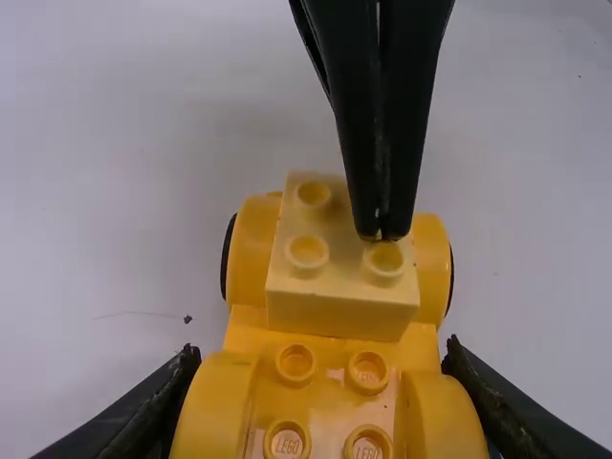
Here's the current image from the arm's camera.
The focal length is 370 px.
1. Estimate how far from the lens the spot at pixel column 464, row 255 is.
13.1 centimetres.
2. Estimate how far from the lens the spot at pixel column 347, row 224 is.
8.6 centimetres.
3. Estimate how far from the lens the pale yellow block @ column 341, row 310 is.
8.1 centimetres.
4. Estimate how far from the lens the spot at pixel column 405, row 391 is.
8.1 centimetres.
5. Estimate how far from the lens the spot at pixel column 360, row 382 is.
8.1 centimetres.
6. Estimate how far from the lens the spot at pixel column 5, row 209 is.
12.9 centimetres.
